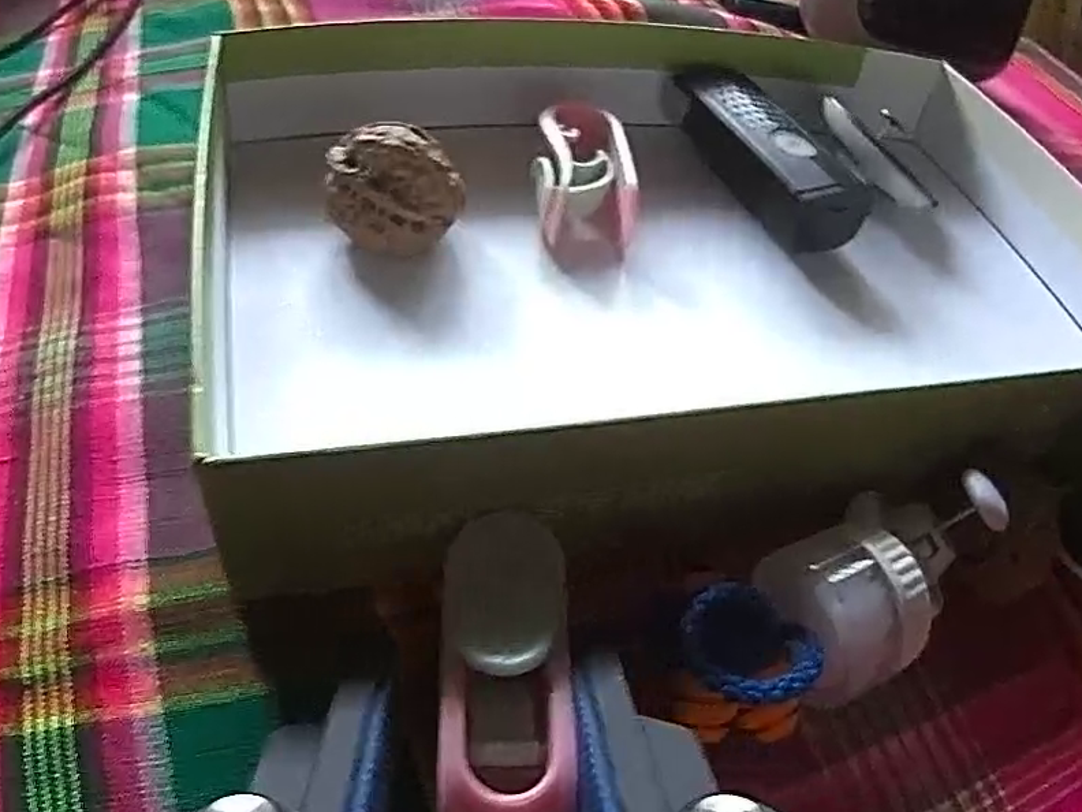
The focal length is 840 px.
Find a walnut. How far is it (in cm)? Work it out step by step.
Pixel: (392, 190)
Edges: (342, 229), (442, 146)
Apparent size = sqrt((442 - 342)**2 + (229 - 146)**2) = 130 px
True size ~ 2.9 cm
Distance from the camera = focal length * true size / apparent size = 840 * 2.9 / 130 = 18.7 cm
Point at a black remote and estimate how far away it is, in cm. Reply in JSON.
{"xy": [768, 156], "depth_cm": 20.0}
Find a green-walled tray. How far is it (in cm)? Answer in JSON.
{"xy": [754, 429], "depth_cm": 12.5}
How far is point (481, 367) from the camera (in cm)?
17.1
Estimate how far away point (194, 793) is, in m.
0.11
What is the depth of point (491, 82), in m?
0.22
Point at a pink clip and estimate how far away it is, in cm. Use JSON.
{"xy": [502, 716], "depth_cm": 10.5}
